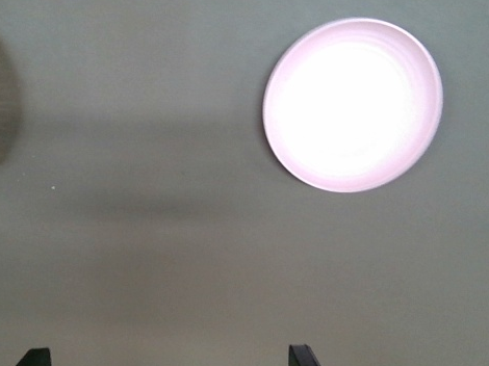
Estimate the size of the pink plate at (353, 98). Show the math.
Physical span ≈ 19.9 cm
Edges: (292, 45), (412, 165)
Apparent span = sqrt((412 - 292)^2 + (165 - 45)^2) = 170 px
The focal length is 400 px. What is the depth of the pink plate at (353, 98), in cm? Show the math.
Depth = focal length * physical span / apparent span = 400 * 19.9 / 170 = 46.8 cm
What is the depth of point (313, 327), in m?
0.583
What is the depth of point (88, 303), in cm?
62.8
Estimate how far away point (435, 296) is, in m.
0.541
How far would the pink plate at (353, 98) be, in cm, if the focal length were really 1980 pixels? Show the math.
Depth = focal length * physical span / apparent span = 1980 * 19.9 / 170 = 231.8 cm
